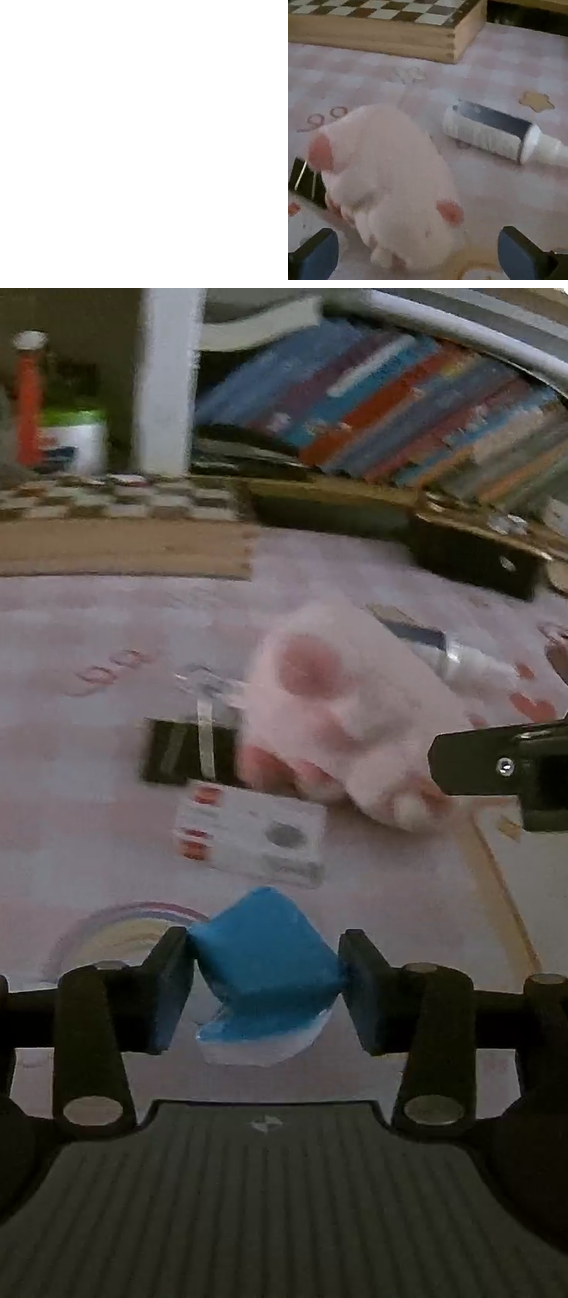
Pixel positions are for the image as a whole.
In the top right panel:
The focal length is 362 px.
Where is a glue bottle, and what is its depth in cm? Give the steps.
Location: (508, 134)
Opposite edges: (507, 159), (522, 119)
Size in the image = √((522 − 507)² + (159 − 119)²) = 43 px
Physical size ≈ 3.3 cm
Depth = focal length × physical size ÷ size in the image = 362 × 3.3 ÷ 43 = 27.8 cm
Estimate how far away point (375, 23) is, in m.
0.41
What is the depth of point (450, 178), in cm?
21.3
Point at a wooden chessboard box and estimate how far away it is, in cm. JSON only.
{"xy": [380, 19], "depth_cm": 40.6}
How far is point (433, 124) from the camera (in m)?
0.33
